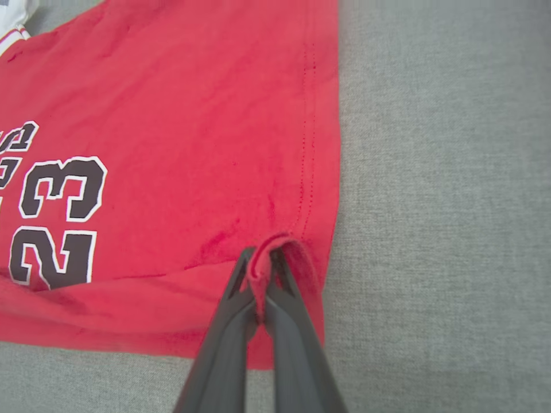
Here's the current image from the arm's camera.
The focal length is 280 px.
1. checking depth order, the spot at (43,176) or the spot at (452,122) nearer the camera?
the spot at (452,122)
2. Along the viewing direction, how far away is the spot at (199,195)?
148 millimetres
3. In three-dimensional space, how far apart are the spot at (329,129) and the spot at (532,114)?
85 millimetres
